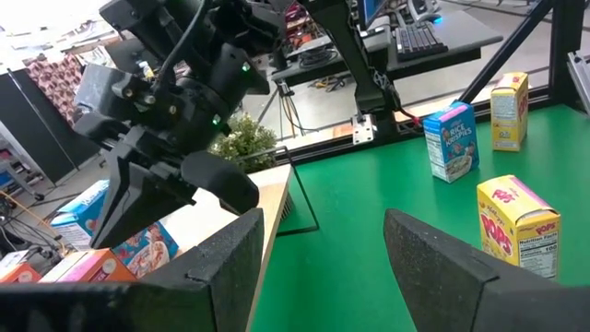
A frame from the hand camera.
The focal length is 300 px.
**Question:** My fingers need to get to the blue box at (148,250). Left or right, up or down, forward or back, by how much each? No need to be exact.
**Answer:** The blue box at (148,250) is 7in left, 6in down and 8in forward.

